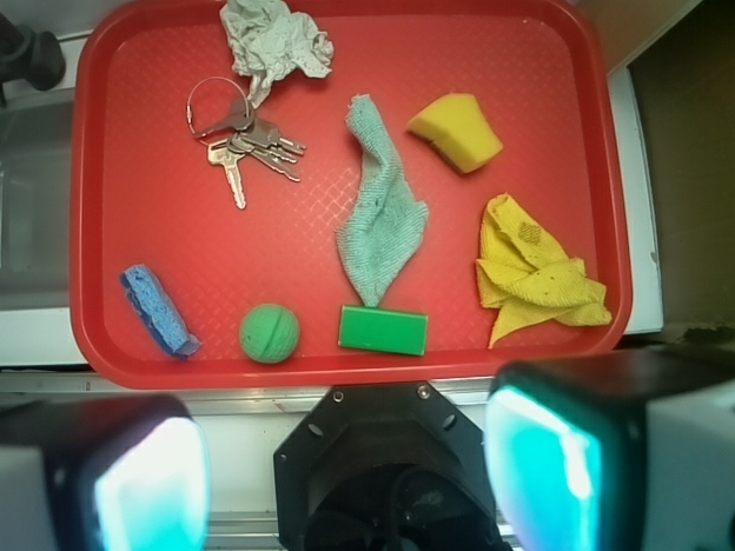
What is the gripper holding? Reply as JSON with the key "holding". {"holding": null}
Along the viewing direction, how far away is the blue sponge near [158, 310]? 25.2 cm
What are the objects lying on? They are lying on a red tray with a textured surface.
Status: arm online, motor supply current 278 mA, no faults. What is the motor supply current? 278 mA
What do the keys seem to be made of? The keys seem to be made of metal.
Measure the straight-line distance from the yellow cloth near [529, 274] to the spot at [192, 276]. 23.7 cm
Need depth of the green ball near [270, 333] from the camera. 24.7 cm
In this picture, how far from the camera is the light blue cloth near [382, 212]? 27.0 cm
